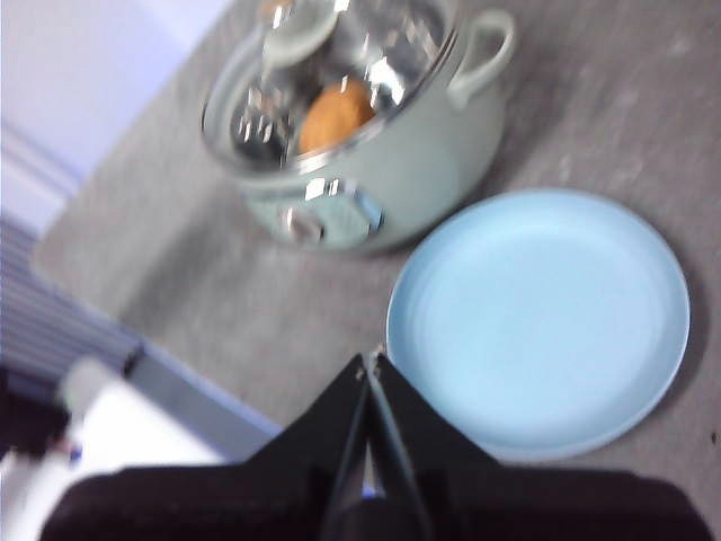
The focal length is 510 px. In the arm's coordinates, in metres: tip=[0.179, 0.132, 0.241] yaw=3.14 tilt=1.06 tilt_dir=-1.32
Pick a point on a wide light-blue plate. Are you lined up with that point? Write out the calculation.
Wide light-blue plate: pixel (539, 315)
Spot straight below the gripper: (523, 524)
Offset right in the picture ≈ 0.035 m
Offset up in the picture ≈ 0.131 m
Picture right, in the arm's axes = (cos(yaw), sin(yaw)) = (cos(3.14), sin(3.14)) = (-1.000, 0.002)
Picture up, in the arm's axes = (-sin(yaw), cos(yaw)) = (-0.002, -1.000)
Move = offset right · picture right + offset up · picture up = 0.035 · (-1.000, 0.002) + 0.131 · (-0.002, -1.000) = (-0.035, -0.131) m
Target = tip + move = (0.179, 0.132) + (-0.035, -0.131) = (0.144, 0.001) m
Length of the move = √((-0.035)² + (-0.131)²) = 0.136 m
Lined up (within 0.02 m)? 0.136 ≥ 0.02, so no
